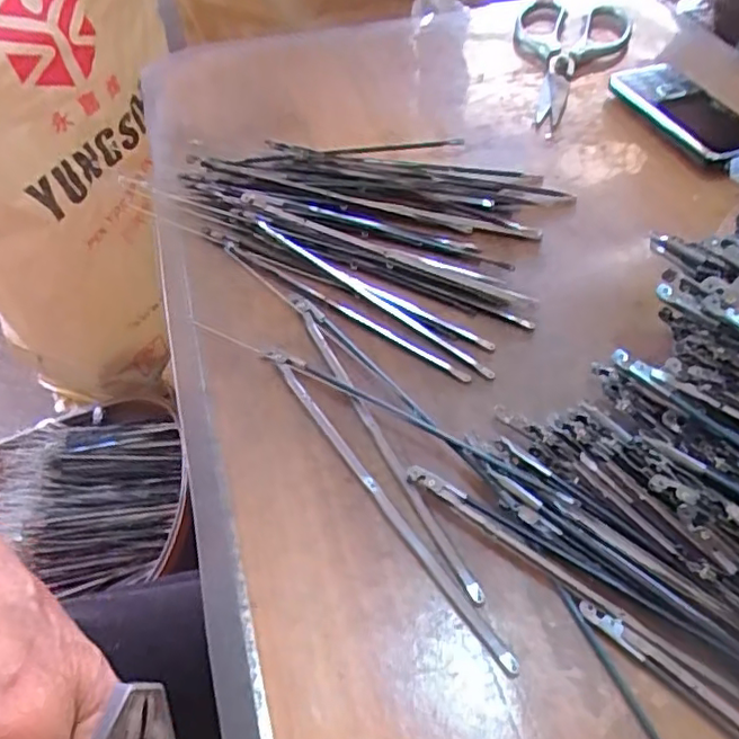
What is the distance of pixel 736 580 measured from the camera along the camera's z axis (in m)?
0.234

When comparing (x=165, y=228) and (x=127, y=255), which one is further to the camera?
(x=127, y=255)

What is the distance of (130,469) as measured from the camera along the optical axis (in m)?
0.893

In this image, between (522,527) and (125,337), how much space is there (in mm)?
797

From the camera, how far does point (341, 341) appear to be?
345 millimetres

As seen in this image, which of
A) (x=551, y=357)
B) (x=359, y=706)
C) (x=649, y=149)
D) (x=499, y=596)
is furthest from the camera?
(x=649, y=149)

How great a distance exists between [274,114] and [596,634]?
17.20 inches

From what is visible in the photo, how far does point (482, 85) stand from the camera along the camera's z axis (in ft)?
1.706

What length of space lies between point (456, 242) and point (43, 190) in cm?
59.1

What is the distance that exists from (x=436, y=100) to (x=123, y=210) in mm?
514

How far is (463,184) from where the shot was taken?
0.422 metres

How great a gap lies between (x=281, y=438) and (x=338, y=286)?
103 mm

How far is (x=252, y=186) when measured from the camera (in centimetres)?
42.7

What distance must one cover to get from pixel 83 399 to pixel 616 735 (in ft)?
3.387

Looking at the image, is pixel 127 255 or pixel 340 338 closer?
pixel 340 338

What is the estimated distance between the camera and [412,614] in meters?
0.256

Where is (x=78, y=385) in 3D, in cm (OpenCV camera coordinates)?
(-45.4, 2.5, 103.7)

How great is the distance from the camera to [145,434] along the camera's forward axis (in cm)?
93.1

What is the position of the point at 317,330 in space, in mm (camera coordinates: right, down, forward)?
(-28, -21, 351)

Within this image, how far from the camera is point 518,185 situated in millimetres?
428

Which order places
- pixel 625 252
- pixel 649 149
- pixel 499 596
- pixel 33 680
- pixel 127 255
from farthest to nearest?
pixel 127 255 > pixel 649 149 > pixel 625 252 > pixel 499 596 > pixel 33 680

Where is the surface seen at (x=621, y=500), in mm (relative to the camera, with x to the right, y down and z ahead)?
(102, 53, 266)

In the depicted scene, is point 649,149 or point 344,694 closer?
point 344,694
